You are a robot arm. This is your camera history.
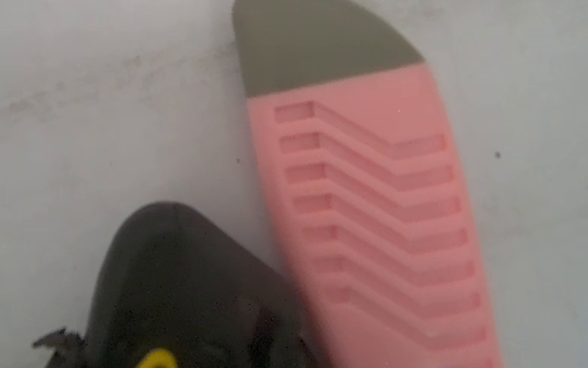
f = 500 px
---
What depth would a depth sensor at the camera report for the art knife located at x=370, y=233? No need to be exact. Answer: That's 0.09m.
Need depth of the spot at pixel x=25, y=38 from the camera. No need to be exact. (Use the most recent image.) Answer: Around 0.09m.
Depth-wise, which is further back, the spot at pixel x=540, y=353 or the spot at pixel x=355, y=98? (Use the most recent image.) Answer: The spot at pixel x=540, y=353 sits farther back.
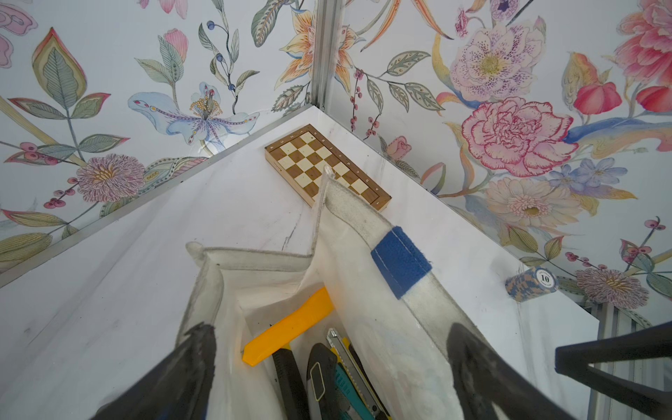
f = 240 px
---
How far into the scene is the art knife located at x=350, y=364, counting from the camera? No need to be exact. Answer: Depth: 0.31m.
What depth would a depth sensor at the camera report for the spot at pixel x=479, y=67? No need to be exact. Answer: Close to 0.38m.
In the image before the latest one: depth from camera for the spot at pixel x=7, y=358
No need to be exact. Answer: The depth is 0.10m.
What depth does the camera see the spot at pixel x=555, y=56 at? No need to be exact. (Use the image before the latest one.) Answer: 0.11m.
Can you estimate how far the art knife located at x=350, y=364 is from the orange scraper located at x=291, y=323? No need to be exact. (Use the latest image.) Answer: They're about 0.10m apart.
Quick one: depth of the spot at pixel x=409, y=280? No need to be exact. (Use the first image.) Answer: Looks like 0.09m.
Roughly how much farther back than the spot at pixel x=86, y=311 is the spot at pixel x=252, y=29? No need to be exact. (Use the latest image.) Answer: 0.11m.
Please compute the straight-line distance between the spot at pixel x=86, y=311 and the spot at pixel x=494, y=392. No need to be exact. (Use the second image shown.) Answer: roughly 0.46m
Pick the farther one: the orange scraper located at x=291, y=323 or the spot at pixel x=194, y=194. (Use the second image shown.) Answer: It would be the spot at pixel x=194, y=194.
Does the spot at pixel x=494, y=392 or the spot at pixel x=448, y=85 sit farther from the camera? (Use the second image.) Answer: It's the spot at pixel x=448, y=85.
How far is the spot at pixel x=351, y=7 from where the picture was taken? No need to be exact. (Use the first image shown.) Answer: I'd estimate 0.10m.
